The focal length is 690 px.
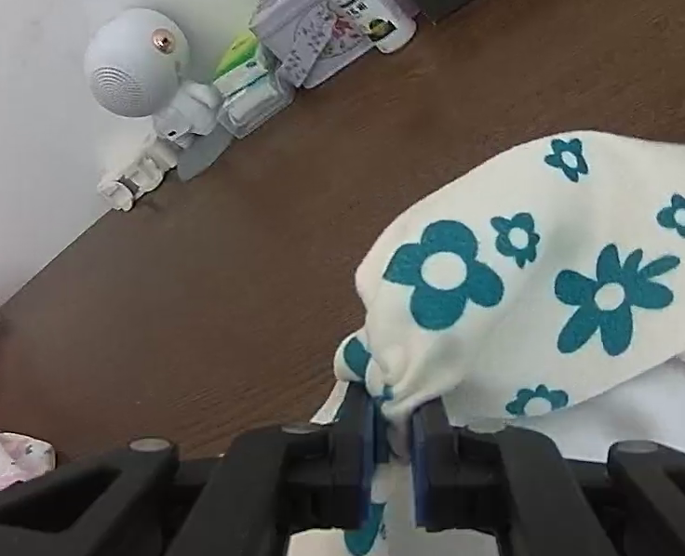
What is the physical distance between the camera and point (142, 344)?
1.355 ft

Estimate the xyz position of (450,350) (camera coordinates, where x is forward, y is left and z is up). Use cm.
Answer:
(13.8, -2.1, -1.4)

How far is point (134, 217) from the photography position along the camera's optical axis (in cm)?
58.2

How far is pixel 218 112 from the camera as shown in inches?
20.54

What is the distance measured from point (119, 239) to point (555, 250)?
1.632 ft

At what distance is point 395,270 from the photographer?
14.2 centimetres

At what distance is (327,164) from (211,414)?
0.15m

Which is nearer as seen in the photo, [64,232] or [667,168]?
[667,168]

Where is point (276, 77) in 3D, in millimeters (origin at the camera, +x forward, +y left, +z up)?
(476, 47, 140)

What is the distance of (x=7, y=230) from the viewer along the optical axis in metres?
0.72

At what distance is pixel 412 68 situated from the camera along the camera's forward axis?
0.37 m

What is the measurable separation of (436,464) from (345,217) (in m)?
0.24

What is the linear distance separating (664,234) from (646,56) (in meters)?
0.13

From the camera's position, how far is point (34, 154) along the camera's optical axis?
0.64 m

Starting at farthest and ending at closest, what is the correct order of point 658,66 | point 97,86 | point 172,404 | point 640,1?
point 97,86, point 172,404, point 640,1, point 658,66

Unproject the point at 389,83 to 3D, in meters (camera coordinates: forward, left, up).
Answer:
(0.384, -0.026, 0.110)

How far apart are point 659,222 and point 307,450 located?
94 mm

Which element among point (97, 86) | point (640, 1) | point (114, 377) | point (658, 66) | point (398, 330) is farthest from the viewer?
point (97, 86)

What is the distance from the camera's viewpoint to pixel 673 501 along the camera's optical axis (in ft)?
0.24

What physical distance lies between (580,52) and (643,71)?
0.04 meters

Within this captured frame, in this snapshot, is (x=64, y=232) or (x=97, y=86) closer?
(x=97, y=86)

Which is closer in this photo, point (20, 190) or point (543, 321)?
point (543, 321)

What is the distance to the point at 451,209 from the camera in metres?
0.14
